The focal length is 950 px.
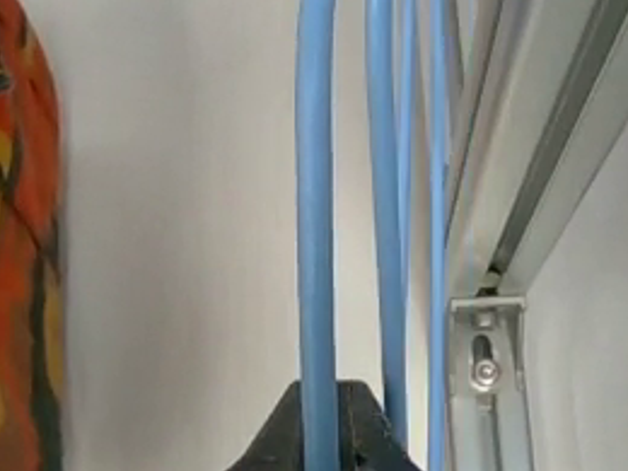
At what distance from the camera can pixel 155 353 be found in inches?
19.93

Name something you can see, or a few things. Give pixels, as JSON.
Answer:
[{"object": "blue wire", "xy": [324, 51]}]

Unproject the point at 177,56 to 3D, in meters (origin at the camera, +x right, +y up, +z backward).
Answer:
(-0.080, 0.104, -0.564)

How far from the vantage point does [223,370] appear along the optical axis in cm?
50.1

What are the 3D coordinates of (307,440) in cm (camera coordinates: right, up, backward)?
(-0.1, -2.5, -11.5)

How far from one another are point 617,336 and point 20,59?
0.33 meters

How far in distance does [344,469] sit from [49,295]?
36.8 cm

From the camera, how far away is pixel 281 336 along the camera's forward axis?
1.662ft

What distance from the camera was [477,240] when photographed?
14.18 inches

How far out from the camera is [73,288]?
1.707 ft

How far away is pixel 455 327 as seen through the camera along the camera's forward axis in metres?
0.46

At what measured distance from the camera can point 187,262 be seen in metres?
0.52

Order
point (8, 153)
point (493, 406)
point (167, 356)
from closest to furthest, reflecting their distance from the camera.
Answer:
point (8, 153) → point (493, 406) → point (167, 356)

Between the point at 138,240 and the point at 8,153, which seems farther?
the point at 138,240

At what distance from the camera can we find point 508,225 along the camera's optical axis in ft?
1.12

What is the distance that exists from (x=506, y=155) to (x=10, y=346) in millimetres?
222

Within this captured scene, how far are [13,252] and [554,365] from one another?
0.28 metres

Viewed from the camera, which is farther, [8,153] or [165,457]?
[165,457]
